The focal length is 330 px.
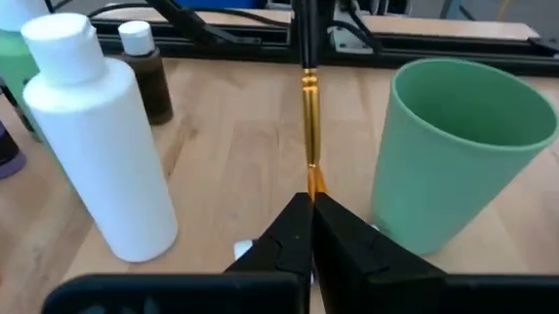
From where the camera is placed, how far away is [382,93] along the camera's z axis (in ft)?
1.307

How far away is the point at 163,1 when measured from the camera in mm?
398

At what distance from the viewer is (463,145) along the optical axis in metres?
0.153

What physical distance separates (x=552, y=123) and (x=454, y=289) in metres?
0.180

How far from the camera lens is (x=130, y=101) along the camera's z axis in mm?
163

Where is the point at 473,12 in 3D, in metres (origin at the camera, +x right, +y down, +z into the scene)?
(1.450, -1.079, 2.467)

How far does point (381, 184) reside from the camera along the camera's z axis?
22.4 centimetres

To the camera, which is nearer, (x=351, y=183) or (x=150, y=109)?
(x=351, y=183)

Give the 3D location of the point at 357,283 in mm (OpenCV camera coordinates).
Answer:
(14, 23, 62)

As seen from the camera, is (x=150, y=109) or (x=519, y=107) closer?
(x=519, y=107)

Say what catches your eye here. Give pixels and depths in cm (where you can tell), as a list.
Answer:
- thin dark-handled brush (306,54)
- green cup (460,157): 15.9 cm

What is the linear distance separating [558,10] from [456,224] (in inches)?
129.95

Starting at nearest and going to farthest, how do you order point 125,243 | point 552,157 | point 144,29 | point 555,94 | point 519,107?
point 519,107, point 125,243, point 144,29, point 552,157, point 555,94

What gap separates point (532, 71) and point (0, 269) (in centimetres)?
59.6

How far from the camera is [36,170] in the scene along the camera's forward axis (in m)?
0.294

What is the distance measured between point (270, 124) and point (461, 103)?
0.186 meters

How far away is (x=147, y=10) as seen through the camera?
54.3cm

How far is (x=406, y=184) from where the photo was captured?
195 millimetres
